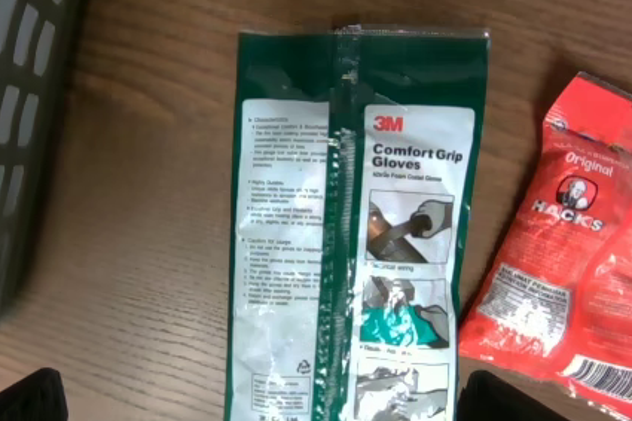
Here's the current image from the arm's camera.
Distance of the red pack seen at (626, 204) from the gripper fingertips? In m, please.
0.241 meters
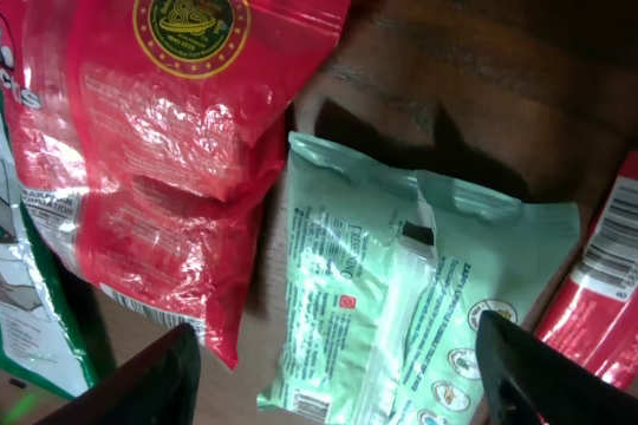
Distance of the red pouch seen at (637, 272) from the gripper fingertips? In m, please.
0.086 meters
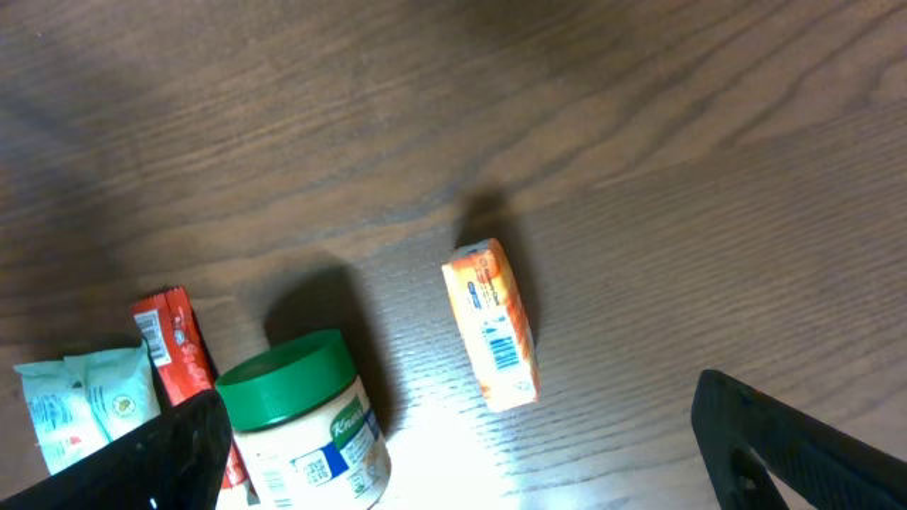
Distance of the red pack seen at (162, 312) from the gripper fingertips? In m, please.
0.240 meters
